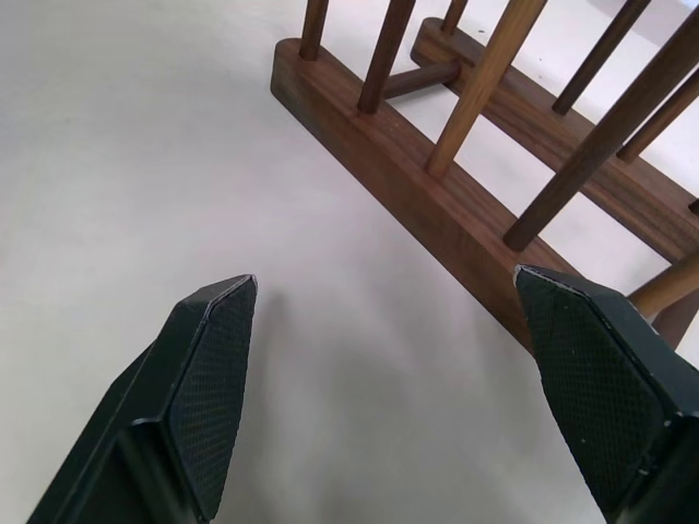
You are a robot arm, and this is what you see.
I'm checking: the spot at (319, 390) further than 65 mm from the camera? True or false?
true
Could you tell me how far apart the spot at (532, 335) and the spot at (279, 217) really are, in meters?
It comes to 0.088 m.
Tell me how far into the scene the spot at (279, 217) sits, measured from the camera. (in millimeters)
It's about 147 mm away.
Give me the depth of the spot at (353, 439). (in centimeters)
About 10.5 cm from the camera.
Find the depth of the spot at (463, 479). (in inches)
4.1 in or so.
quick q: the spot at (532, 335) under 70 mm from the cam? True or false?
false
